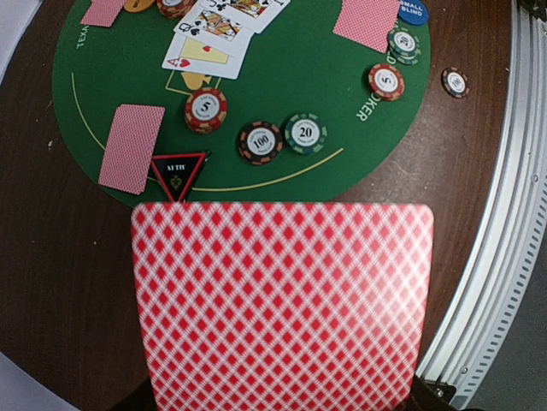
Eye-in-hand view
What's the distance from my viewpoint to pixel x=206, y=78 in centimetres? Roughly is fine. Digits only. 27
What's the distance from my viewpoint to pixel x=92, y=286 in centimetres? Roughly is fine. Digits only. 28
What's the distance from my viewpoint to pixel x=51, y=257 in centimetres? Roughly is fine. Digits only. 28
